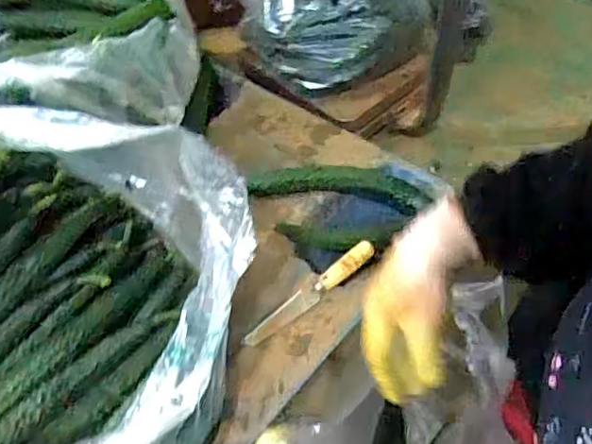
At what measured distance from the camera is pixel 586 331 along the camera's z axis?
0.26 m

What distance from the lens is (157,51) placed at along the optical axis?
78.0cm

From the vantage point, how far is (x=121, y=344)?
0.59 meters

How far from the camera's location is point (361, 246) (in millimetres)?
725

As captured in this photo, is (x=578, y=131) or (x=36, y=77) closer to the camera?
(x=36, y=77)

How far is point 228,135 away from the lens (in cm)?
88.9

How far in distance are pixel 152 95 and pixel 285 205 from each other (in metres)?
0.24

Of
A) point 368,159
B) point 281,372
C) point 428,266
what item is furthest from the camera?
point 368,159

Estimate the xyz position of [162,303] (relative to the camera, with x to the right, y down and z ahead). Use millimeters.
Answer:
(-146, 90, 619)

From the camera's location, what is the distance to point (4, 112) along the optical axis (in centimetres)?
55.2

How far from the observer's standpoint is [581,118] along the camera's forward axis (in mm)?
1188

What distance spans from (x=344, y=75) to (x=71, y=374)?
29.64 inches

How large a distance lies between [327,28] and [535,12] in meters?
0.78

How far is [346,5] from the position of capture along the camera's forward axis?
1048 mm

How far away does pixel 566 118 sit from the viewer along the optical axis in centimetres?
119.3

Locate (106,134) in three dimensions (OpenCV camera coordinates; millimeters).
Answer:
(-173, -80, 514)

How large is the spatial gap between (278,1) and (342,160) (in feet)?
1.18

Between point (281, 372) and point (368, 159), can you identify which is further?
point (368, 159)

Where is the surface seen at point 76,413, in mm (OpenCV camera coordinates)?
(-216, 189, 557)

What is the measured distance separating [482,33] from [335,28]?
1.937ft

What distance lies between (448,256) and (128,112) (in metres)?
0.50

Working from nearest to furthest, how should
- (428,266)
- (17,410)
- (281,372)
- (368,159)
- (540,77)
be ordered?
1. (428,266)
2. (17,410)
3. (281,372)
4. (368,159)
5. (540,77)
